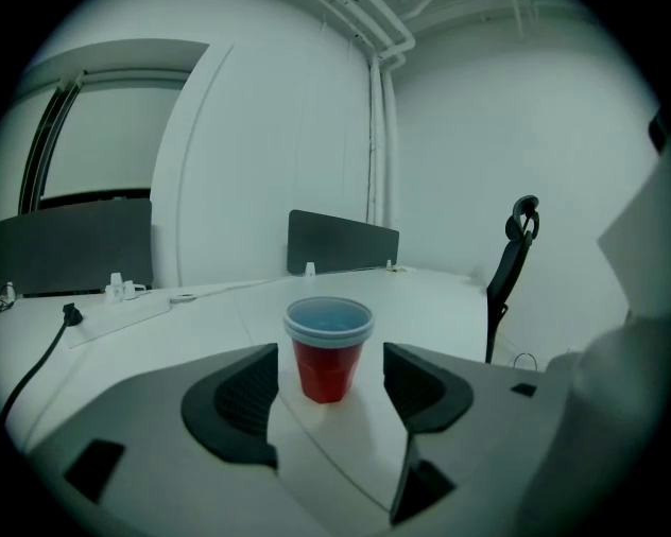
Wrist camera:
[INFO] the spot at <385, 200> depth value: 112.0 centimetres
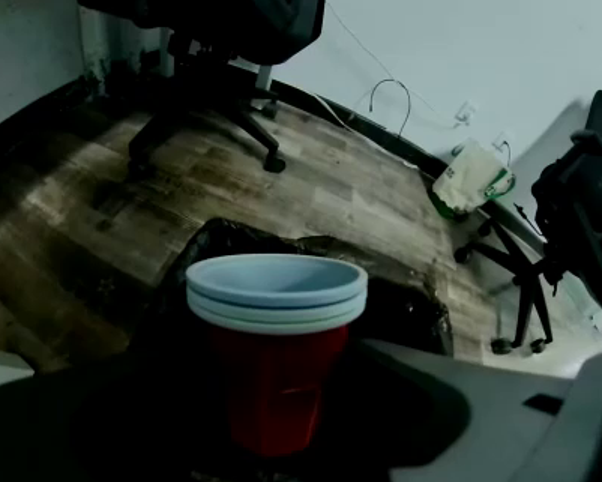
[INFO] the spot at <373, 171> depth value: 92.6 centimetres
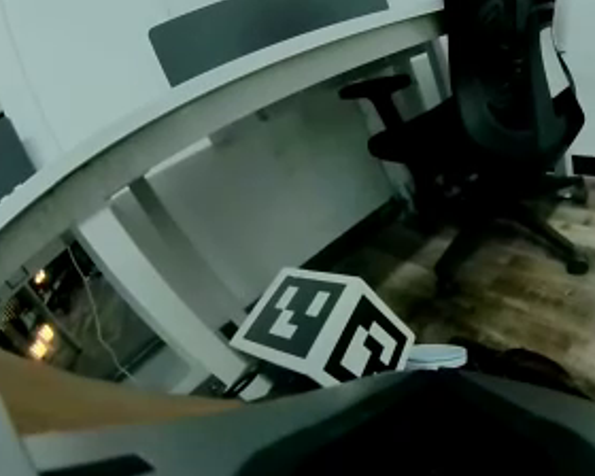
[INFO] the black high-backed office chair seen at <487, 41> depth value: 51.3 centimetres
